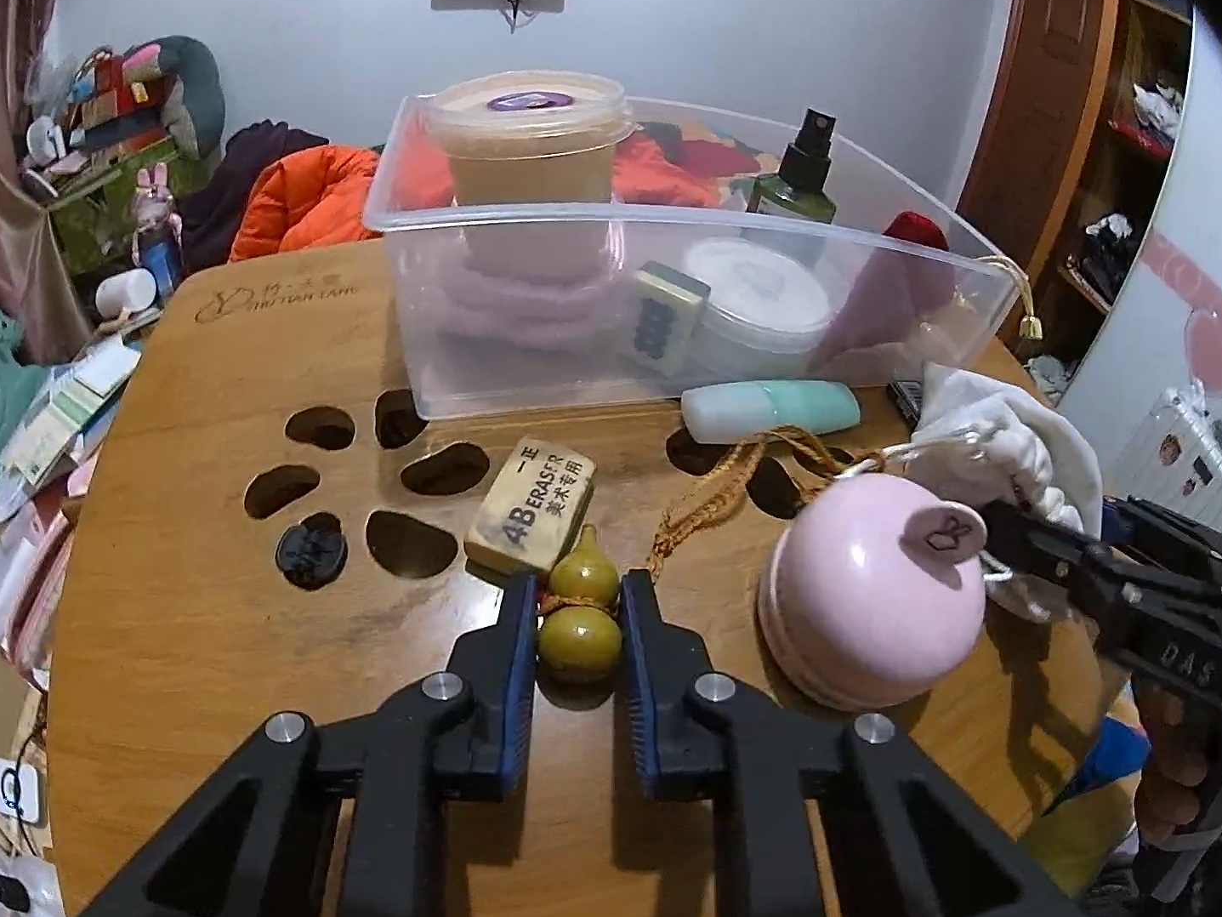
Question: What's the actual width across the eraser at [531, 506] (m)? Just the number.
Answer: 0.026

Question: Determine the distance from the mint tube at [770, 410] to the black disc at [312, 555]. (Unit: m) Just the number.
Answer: 0.149

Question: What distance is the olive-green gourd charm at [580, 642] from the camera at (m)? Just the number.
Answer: 0.108

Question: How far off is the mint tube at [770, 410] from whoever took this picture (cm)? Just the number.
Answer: 16.7

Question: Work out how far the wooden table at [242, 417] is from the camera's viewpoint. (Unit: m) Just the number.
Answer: 0.157

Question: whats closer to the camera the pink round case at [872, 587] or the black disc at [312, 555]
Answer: pink round case

